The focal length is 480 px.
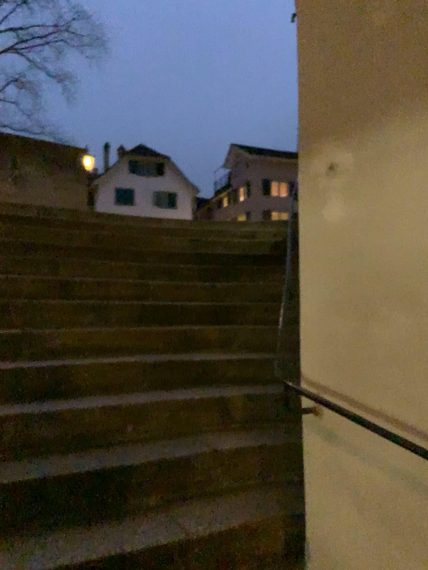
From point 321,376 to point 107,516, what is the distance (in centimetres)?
100

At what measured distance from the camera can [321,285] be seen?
5.36 ft

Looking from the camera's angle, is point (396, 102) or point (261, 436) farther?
point (261, 436)

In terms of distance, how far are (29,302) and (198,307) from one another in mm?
1221

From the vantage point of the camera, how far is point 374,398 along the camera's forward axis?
4.65 feet

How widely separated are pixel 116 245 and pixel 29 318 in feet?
5.58

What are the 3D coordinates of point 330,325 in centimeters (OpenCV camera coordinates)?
(39, 15, 159)

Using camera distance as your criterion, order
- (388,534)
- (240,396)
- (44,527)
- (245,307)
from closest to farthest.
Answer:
(388,534)
(44,527)
(240,396)
(245,307)

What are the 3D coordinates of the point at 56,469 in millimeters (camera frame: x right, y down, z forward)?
(-616, 749, 1876)

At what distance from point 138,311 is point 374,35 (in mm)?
2469

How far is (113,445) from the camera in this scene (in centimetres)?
220

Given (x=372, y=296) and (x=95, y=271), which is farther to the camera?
(x=95, y=271)

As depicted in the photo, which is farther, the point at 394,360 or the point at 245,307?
the point at 245,307

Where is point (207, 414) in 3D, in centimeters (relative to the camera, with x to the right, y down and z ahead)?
(-3, 71, 251)

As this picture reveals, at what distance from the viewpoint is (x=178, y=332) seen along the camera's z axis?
329cm

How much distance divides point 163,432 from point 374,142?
1.63m

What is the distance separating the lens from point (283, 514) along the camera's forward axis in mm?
1963

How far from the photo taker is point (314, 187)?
1.68 m

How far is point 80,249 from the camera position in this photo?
4.32 m

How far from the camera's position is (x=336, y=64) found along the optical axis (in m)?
1.60

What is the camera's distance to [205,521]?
1.85m

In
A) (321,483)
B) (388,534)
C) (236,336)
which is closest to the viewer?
(388,534)

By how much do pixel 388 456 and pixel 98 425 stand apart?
1372 millimetres
